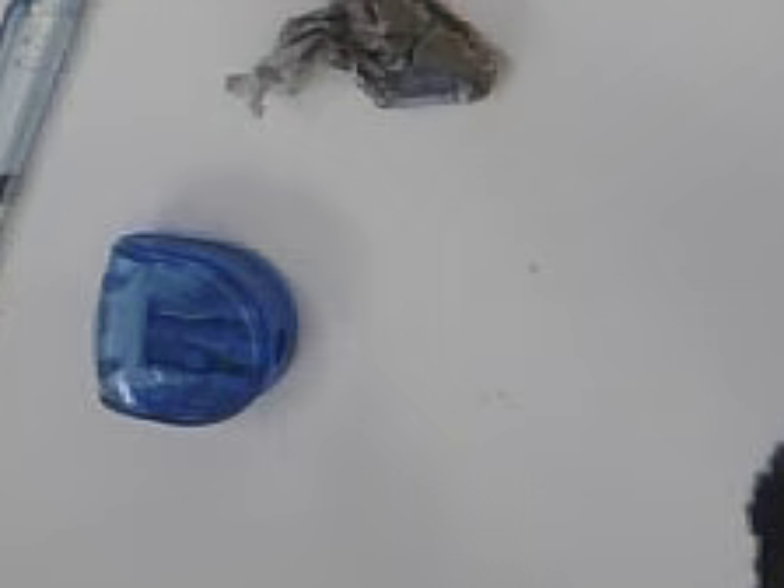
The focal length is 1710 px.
<question>Tell me if the blue pencil sharpener is wider than 2 cm. True or false?</question>
<answer>True.</answer>
<question>i need the depth for the blue pencil sharpener
A rough figure will do.</question>
<answer>35 cm.</answer>
